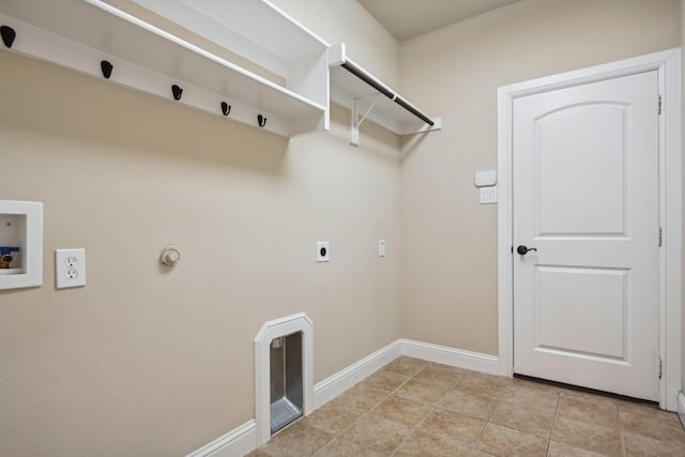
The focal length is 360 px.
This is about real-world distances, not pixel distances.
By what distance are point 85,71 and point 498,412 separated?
8.07 feet

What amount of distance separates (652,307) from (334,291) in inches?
74.1

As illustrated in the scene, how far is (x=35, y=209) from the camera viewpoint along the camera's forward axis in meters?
1.04

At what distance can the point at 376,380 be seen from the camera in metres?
2.50

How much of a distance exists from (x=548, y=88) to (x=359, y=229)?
158 cm

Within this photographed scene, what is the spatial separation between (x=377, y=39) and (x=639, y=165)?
193 cm

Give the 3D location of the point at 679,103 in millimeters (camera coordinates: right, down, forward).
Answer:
(1899, -706, 2033)

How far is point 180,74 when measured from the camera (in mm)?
1332

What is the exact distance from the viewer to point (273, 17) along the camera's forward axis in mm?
1492

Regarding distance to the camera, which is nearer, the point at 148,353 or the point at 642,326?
the point at 148,353

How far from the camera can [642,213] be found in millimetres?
2135

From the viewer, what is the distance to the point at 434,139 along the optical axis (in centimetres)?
287

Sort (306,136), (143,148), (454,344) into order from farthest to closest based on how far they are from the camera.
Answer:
(454,344)
(306,136)
(143,148)

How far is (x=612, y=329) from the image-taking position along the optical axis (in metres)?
2.23

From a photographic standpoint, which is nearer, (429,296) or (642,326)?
(642,326)

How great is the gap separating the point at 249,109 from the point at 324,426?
5.36ft

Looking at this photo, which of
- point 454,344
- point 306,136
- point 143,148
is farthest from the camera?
point 454,344

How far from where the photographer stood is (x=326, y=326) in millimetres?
2199

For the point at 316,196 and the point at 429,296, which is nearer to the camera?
the point at 316,196

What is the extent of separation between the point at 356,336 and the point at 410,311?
0.70 meters

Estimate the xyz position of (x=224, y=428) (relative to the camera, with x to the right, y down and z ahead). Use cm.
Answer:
(-52, 87, 157)

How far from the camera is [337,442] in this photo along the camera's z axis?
1751 mm

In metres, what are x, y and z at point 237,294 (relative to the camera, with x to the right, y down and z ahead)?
(-0.48, 0.30, 1.64)
